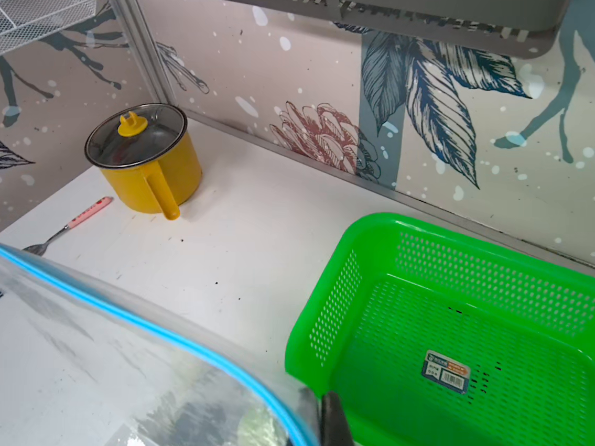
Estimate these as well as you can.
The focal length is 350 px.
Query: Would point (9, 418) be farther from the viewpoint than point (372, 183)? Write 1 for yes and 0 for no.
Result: 0
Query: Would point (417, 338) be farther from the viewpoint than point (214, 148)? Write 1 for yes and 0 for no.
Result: 0
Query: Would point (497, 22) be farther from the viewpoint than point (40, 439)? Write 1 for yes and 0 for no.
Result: 0
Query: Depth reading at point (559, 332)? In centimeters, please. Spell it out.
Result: forty-four centimetres
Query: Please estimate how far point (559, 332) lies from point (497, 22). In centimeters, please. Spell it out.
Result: thirty-seven centimetres
